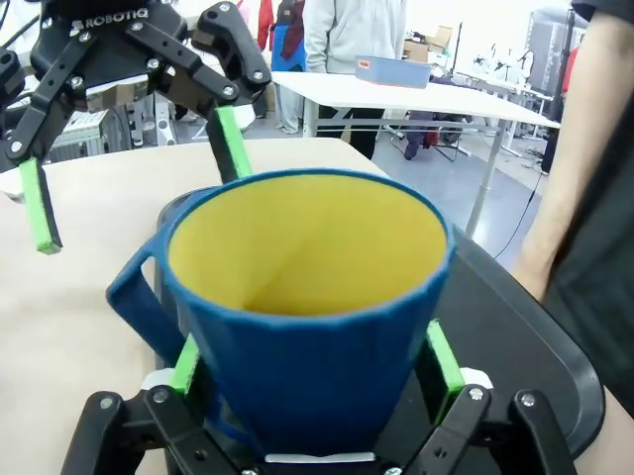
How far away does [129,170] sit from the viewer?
0.408 metres

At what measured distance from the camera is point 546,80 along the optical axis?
12.349 ft

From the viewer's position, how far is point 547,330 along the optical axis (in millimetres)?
223

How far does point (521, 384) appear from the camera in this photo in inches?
7.49

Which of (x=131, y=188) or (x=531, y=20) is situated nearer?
(x=131, y=188)

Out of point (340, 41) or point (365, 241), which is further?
point (340, 41)

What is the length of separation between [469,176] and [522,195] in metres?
0.500

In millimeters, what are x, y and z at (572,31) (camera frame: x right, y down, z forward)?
(2854, -2412, 2744)

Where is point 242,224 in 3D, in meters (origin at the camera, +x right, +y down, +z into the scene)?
(-0.024, -0.007, 0.114)

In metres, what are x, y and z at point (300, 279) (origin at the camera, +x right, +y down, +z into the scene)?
(-0.006, 0.013, 0.134)

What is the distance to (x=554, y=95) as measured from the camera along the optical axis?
11.829 feet

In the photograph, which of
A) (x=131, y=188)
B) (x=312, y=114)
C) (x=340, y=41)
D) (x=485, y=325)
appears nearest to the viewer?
(x=485, y=325)

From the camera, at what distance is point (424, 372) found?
11.8 cm

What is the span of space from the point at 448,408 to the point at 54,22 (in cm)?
22.8

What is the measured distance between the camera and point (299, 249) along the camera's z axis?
5.07 inches

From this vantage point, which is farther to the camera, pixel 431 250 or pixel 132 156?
pixel 132 156

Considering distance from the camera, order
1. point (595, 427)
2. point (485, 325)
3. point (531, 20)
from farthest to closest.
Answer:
1. point (531, 20)
2. point (485, 325)
3. point (595, 427)

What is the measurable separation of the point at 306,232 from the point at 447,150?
3686mm

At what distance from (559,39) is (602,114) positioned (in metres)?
4.984

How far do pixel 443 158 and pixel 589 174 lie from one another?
3.174 metres

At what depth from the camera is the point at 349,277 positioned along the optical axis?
0.131 m

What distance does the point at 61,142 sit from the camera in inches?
43.44

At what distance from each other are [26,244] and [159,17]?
10.27 inches
